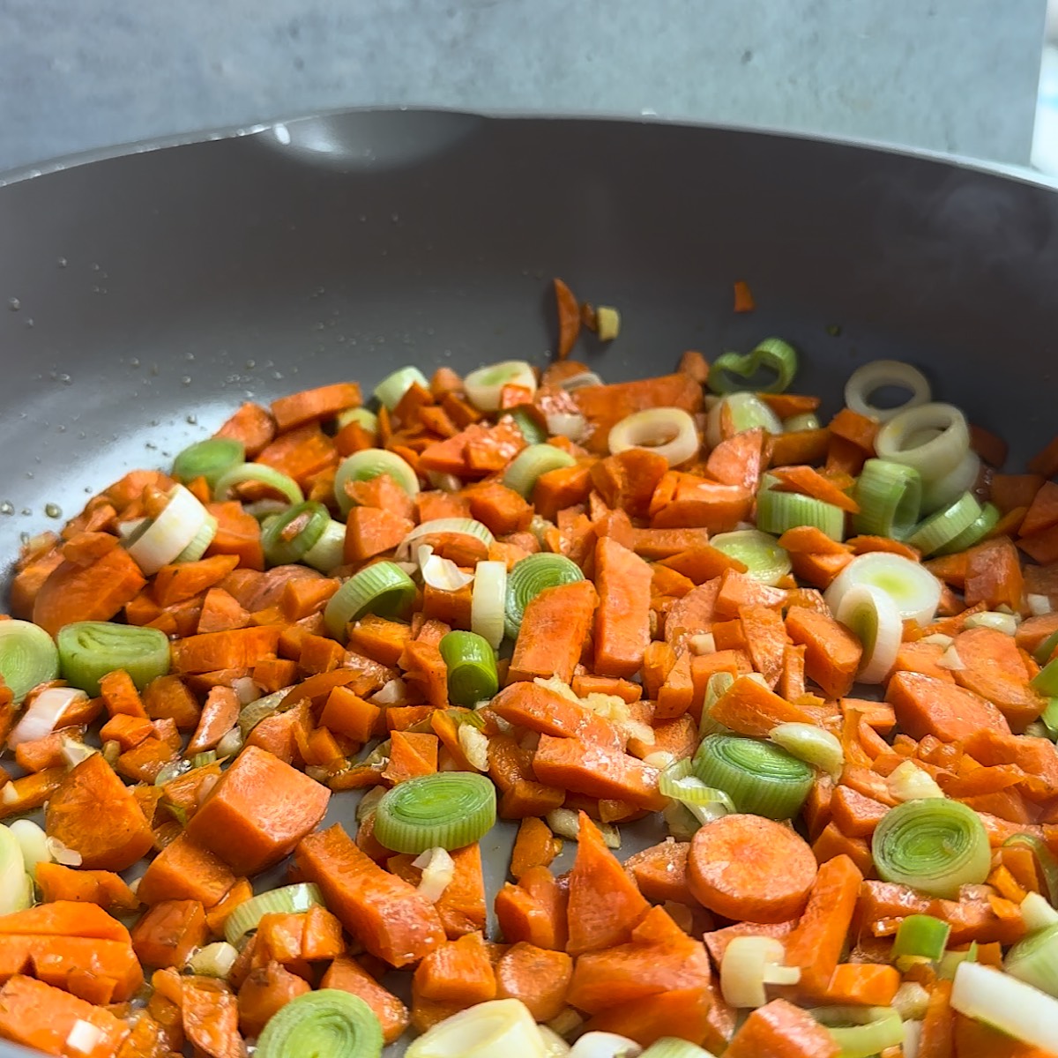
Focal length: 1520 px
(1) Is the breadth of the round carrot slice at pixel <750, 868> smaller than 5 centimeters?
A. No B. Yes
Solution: B. Yes
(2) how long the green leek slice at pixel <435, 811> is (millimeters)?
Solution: 22 millimeters.
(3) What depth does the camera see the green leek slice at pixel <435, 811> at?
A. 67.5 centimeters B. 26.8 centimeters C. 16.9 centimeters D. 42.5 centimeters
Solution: B. 26.8 centimeters
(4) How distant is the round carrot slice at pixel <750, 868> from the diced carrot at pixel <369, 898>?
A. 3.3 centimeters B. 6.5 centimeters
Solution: B. 6.5 centimeters
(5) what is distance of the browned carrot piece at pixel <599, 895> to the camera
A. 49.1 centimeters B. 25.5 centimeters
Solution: B. 25.5 centimeters
